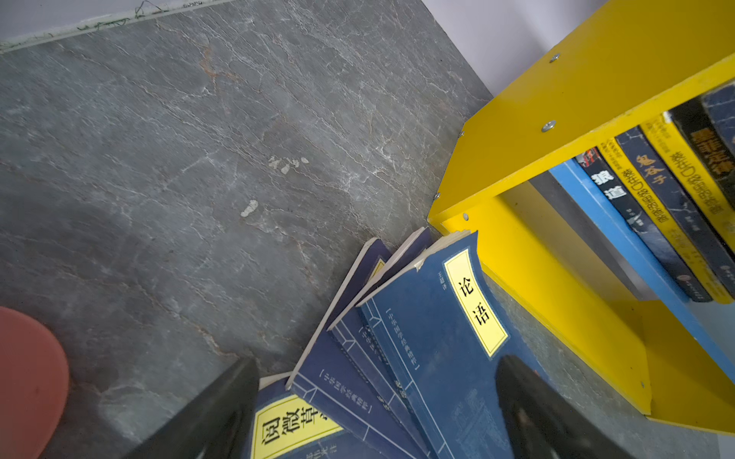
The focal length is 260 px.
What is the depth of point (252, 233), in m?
0.21
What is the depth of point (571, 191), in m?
0.20
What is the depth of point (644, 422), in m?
0.41
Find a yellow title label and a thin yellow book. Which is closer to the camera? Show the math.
Yellow title label: at (491, 332), depth ~ 24.5 cm
Thin yellow book: at (611, 152), depth ~ 19.0 cm
Depths: 19.0 < 24.5
Closer to the camera: thin yellow book
